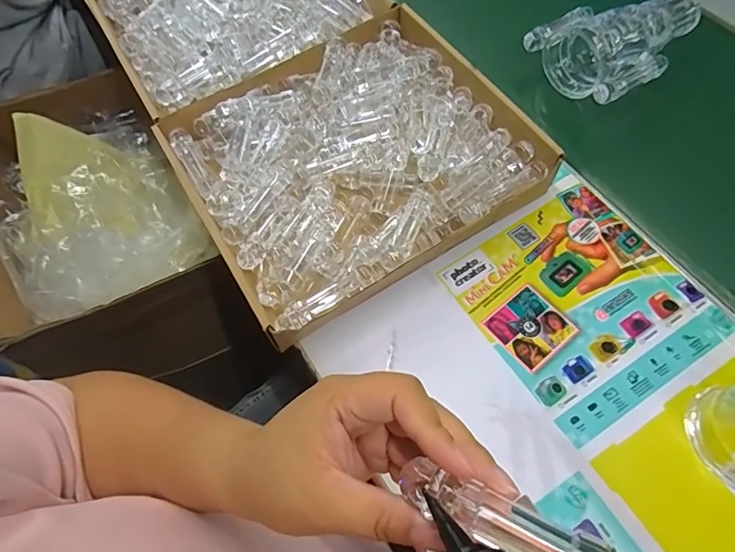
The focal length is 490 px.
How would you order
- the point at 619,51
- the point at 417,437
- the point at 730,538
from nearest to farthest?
the point at 417,437 < the point at 730,538 < the point at 619,51

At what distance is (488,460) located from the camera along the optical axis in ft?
0.676

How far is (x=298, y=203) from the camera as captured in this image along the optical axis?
472mm

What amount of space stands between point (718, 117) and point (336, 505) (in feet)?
2.339

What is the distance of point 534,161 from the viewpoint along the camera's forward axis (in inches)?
18.52

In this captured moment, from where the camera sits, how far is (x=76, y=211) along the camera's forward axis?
0.707m

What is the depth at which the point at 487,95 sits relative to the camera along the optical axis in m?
0.525

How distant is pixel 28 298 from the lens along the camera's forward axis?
66.4 cm

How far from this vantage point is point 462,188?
0.467 m

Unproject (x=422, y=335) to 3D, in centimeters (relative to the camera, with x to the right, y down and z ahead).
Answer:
(5.0, 5.4, 45.0)

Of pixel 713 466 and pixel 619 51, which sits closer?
pixel 713 466

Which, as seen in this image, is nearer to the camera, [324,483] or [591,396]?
[324,483]

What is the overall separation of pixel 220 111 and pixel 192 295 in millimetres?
261

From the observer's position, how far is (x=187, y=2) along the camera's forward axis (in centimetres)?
58.8

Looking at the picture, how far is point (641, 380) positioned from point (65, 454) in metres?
0.432

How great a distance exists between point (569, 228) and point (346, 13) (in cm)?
37.1

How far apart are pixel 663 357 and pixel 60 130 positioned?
86.5cm

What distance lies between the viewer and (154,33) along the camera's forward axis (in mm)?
582

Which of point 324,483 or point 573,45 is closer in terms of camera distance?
point 324,483

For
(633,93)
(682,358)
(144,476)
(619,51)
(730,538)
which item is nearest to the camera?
(144,476)

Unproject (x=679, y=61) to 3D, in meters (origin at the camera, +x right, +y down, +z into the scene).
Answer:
(0.395, -0.273, 0.631)

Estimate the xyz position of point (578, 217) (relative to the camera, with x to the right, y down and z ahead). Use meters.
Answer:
(0.207, -0.058, 0.487)

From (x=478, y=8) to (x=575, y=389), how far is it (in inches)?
45.60
